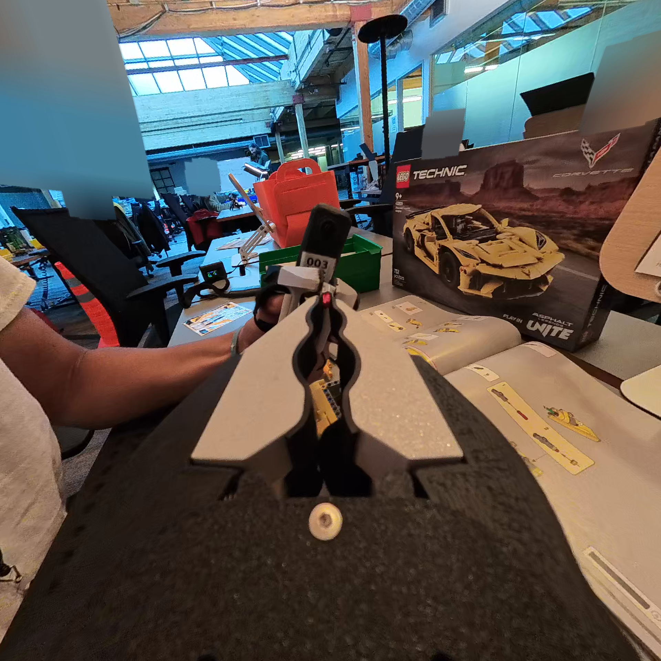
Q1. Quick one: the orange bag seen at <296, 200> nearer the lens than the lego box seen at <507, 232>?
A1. no

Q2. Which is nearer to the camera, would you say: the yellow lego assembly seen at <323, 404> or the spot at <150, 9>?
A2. the yellow lego assembly seen at <323, 404>

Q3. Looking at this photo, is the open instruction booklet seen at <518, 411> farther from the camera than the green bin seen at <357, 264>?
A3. no

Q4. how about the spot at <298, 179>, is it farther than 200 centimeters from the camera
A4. no

